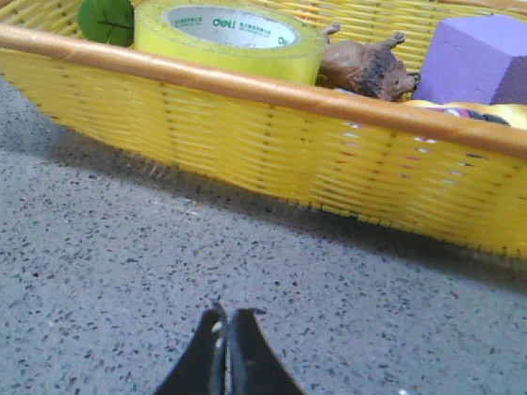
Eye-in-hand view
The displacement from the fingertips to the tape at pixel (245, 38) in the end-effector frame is fourteen millimetres right, seventy-four millimetres up and two hundred twenty-nine millimetres forward.
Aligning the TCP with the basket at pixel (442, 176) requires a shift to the right.
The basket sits one hundred seventy-four millimetres from the camera.
